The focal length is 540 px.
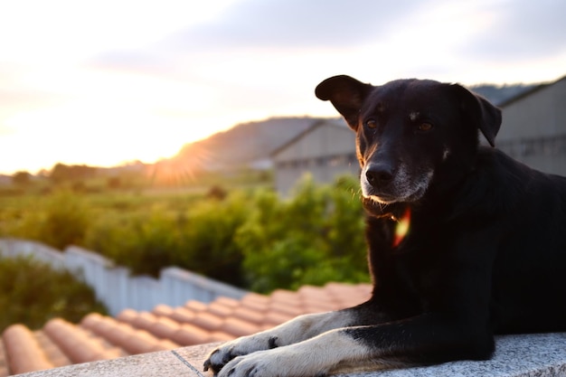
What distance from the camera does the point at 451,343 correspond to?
6.53 ft

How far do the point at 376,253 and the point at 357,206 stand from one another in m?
7.19

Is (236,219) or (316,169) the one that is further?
(316,169)

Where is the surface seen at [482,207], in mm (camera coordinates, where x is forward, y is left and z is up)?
(2281, -841, -80)

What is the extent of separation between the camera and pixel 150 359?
2203 millimetres

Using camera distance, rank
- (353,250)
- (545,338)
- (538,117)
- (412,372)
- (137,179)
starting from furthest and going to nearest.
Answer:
1. (137,179)
2. (353,250)
3. (538,117)
4. (545,338)
5. (412,372)

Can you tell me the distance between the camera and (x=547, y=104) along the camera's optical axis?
788cm

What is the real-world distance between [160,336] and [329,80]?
2651 mm

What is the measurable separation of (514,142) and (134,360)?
25.1 feet

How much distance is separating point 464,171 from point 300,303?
3066 millimetres

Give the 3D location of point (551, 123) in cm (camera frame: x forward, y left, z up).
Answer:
(789, -392, 95)

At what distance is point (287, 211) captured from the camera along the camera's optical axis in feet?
34.9

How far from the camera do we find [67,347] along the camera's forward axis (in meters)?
4.30

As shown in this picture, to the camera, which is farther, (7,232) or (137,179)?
(137,179)

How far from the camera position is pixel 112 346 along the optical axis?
429 cm

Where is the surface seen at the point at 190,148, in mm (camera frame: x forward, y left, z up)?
(19234, 3296, 1415)

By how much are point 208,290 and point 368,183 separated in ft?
26.1

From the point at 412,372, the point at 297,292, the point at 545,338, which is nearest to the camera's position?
the point at 412,372

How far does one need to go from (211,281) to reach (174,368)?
8.29 meters

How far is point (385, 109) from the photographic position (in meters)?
2.51

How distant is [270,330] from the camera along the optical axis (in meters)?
2.35

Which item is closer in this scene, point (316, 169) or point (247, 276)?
point (247, 276)

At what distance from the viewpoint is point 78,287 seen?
16.3 meters
